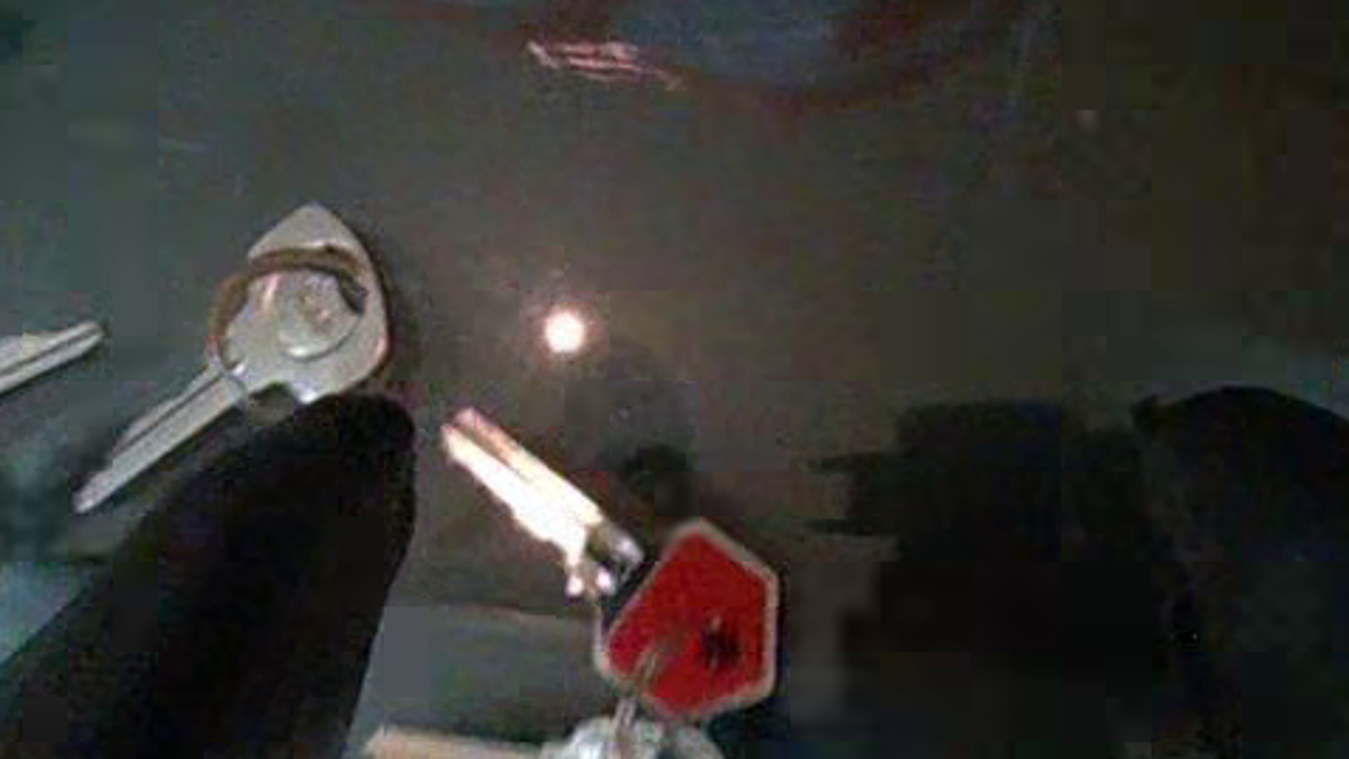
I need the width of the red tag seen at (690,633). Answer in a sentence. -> A grasp on the red tag seen at (690,633) requires a jaw opening of about 1.9 centimeters.
